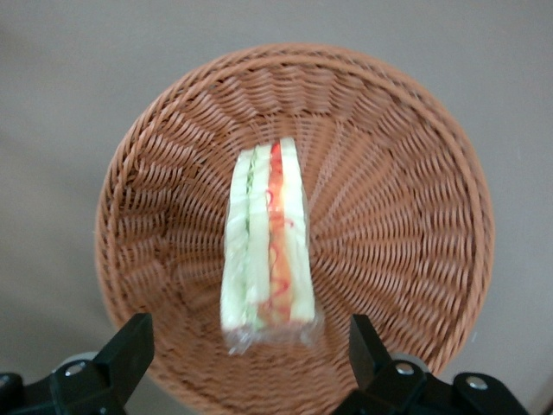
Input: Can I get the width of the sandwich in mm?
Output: 52 millimeters
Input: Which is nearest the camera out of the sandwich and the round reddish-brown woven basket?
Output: the sandwich
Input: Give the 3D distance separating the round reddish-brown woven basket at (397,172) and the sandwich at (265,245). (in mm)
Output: 147 millimeters
